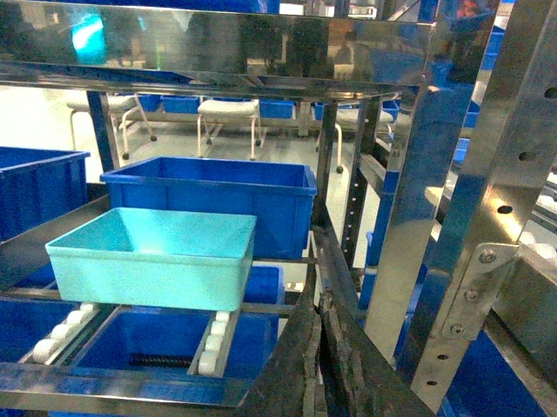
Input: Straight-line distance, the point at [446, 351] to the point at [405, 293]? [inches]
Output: 3.9
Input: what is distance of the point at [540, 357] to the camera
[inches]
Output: 11.9
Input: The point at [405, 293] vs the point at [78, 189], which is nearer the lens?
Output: point at [405, 293]
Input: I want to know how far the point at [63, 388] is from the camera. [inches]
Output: 16.7
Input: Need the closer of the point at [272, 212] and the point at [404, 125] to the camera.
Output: point at [404, 125]
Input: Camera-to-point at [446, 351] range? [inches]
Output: 15.2
